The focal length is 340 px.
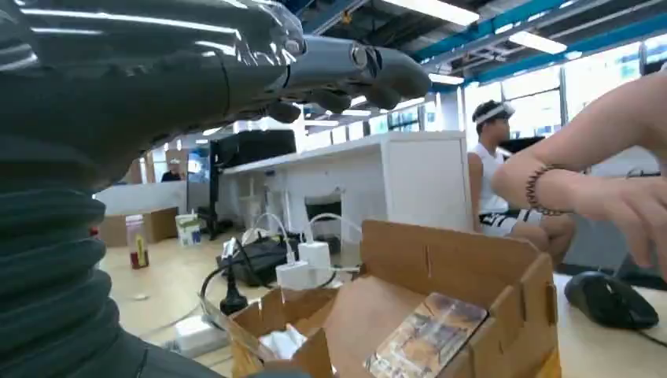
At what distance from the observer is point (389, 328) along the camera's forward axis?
28.0 cm

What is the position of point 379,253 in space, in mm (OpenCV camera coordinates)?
(41, 64, 346)

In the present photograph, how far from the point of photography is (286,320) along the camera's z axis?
32.9 cm

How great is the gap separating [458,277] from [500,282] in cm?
3.4

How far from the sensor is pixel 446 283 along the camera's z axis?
28.2 cm

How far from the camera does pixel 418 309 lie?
28.5 cm

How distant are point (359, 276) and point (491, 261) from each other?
0.15 metres

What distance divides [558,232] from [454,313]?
1.99 meters

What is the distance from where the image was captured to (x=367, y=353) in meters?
0.27

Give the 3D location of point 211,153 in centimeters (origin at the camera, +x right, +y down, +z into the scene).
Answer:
(-43.3, -12.6, 114.1)

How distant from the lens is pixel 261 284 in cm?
58.0

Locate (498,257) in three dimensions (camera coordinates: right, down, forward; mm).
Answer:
(115, 48, 243)

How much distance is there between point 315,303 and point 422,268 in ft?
0.39

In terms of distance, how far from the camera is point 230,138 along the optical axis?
1.07m

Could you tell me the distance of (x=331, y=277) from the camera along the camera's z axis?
480 mm

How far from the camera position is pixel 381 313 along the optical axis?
0.990ft
